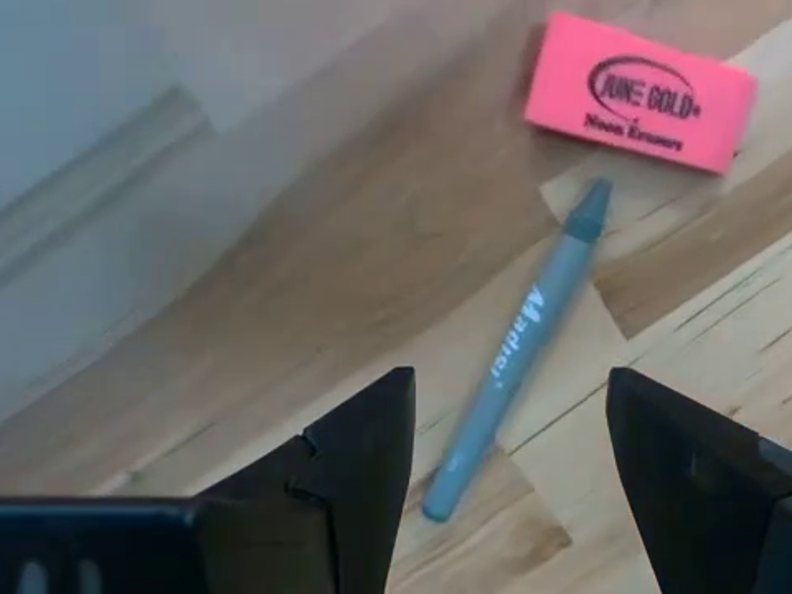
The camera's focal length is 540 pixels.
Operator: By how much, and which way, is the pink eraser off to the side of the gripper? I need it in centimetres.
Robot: Right 2.4 centimetres.
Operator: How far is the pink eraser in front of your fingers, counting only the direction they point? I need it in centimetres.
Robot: 1.8 centimetres.
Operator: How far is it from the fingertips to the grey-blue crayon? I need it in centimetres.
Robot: 1.6 centimetres.
